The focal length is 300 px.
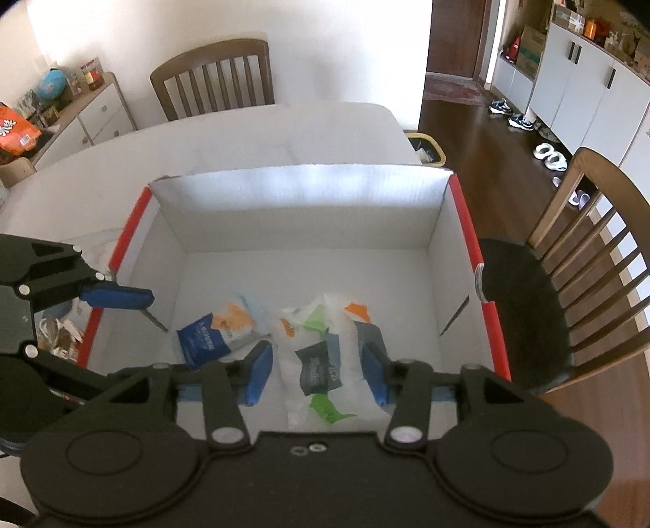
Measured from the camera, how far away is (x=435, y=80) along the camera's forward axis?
7.141 ft

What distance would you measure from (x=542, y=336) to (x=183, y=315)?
73.6 centimetres

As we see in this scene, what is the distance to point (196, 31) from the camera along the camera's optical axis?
0.79 meters

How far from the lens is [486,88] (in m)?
2.14

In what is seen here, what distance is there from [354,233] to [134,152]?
490 mm

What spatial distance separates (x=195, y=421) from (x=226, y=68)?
118.8 centimetres

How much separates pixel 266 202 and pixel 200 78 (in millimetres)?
1050

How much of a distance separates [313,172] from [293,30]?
40.35 inches

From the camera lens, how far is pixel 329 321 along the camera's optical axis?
22.9 centimetres

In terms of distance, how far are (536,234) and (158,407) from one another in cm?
89.7

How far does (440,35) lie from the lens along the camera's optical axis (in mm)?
1913

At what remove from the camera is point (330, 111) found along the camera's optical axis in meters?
0.49

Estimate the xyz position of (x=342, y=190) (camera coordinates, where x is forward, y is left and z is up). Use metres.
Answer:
(0.257, -0.021, 0.076)

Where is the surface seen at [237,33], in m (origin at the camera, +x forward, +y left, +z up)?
(0.832, 0.307, 0.916)

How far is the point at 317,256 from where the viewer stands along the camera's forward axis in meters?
0.32

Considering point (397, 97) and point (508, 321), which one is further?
point (397, 97)

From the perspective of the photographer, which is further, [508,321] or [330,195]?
[508,321]

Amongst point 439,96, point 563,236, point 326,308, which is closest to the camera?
point 326,308

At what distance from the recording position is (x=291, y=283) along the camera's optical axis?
0.31m

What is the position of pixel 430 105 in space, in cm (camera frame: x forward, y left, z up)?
(195.2, -86.3, 133.0)

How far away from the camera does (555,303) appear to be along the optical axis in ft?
1.98

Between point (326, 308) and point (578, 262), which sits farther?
point (578, 262)

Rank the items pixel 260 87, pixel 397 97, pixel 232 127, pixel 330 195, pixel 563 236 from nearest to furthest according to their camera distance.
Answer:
pixel 330 195 < pixel 232 127 < pixel 563 236 < pixel 260 87 < pixel 397 97
